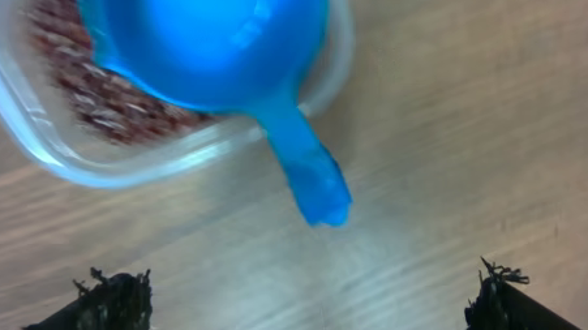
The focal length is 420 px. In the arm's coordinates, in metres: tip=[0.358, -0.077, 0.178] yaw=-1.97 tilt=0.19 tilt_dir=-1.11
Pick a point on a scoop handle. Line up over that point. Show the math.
Scoop handle: at (309, 165)
Going straight down, the gripper lands at: (287, 147)
Offset right in the image ≈ 0.010 m
Offset up in the image ≈ -0.009 m
Image right, in the arm's axes = (cos(yaw), sin(yaw)) = (cos(-1.97), sin(-1.97)) = (-0.389, -0.921)
Image up, in the arm's axes = (-sin(yaw), cos(yaw)) = (0.921, -0.389)
Move = offset right * image right + offset up * image up = 0.010 * (-0.389, -0.921) + (-0.009) * (0.921, -0.389) = (-0.012, -0.006) m
New position = tip + move = (0.358, -0.077) + (-0.012, -0.006) = (0.346, -0.083) m
Length of the move = sqrt((-0.012)^2 + (-0.006)^2) = 0.013 m
Already lined up (within 0.02 m)? 0.013 < 0.02, so yes
